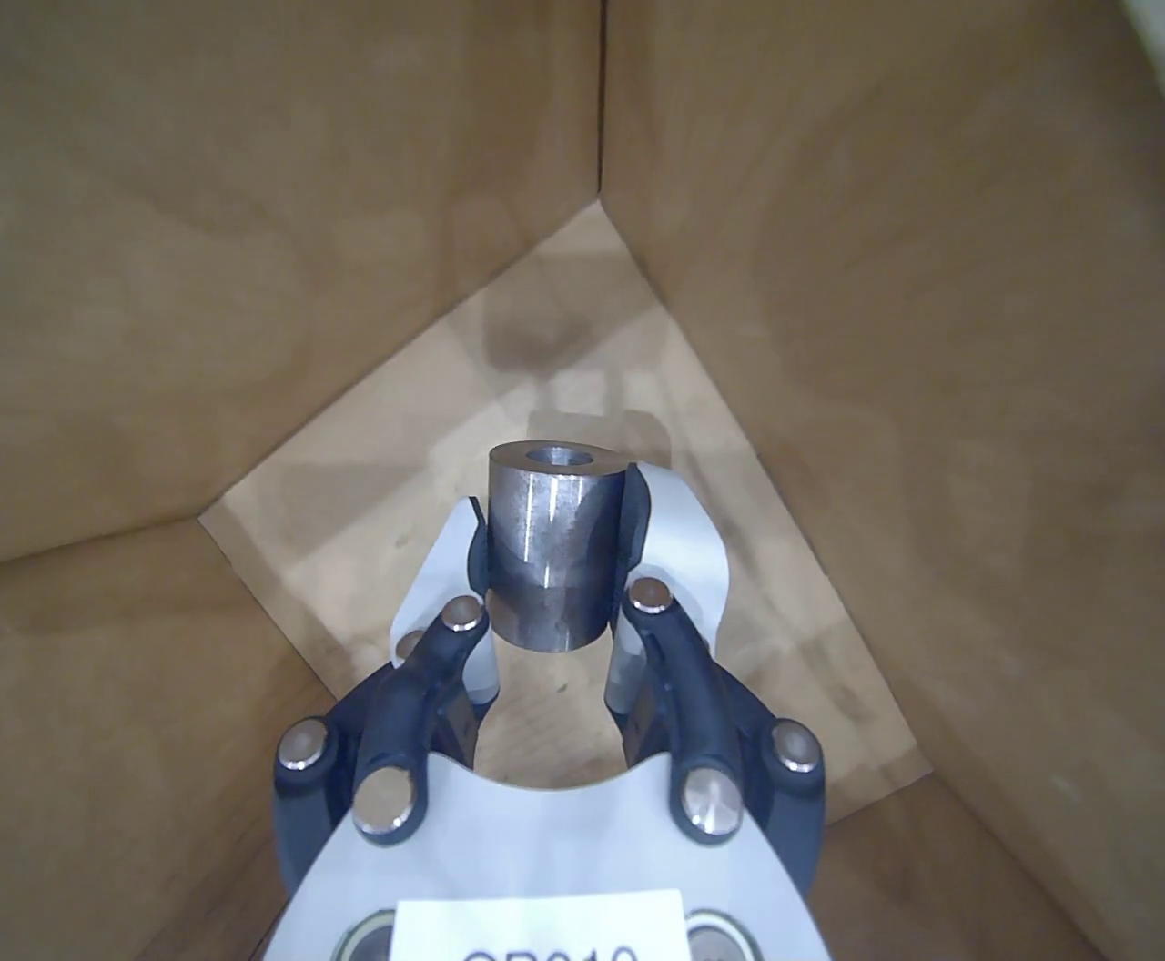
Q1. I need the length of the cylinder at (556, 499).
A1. 5.8 centimeters

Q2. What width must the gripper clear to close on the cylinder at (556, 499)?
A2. 3.3 centimeters

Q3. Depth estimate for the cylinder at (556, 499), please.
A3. 10.6 centimeters

